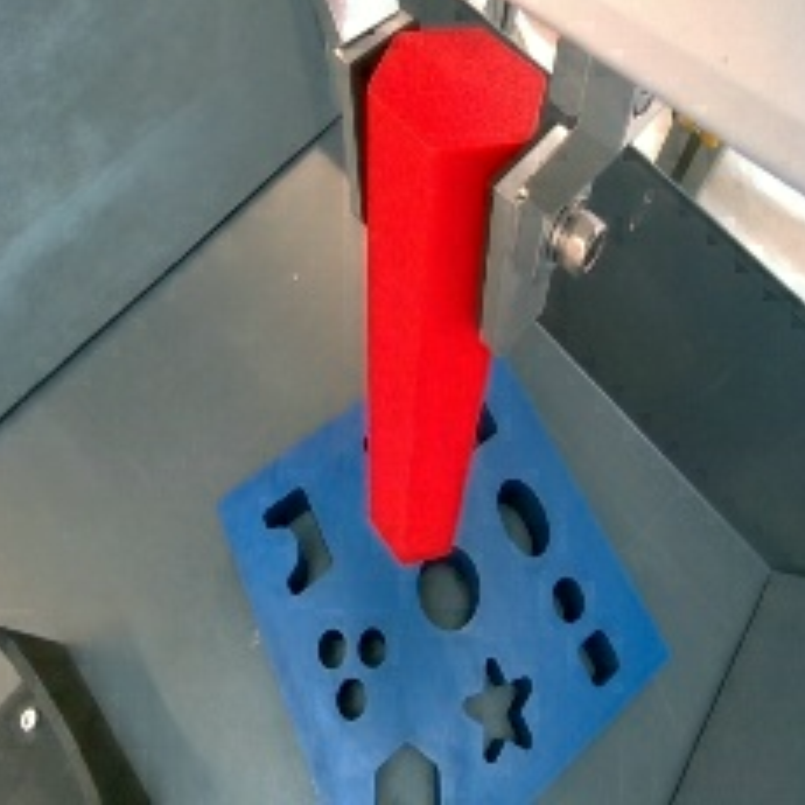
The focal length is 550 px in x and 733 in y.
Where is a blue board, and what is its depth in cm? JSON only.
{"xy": [498, 659], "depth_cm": 35.9}
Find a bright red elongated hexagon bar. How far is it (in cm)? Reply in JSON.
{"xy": [446, 113], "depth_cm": 11.8}
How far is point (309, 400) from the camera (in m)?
0.468
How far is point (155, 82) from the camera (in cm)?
48.2
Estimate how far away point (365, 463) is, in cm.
39.9
